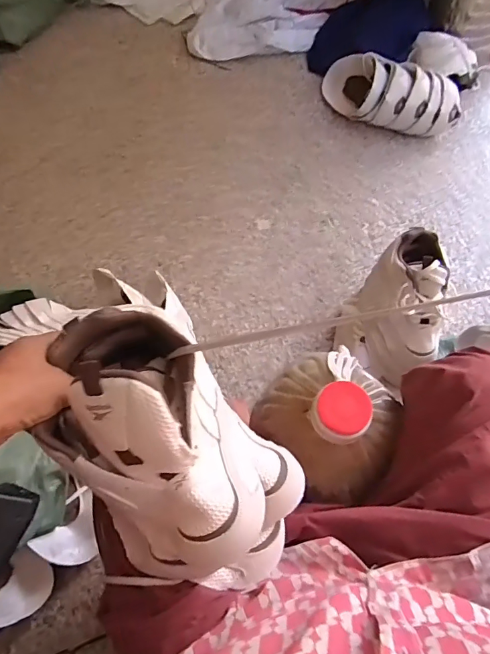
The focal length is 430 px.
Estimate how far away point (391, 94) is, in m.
1.07
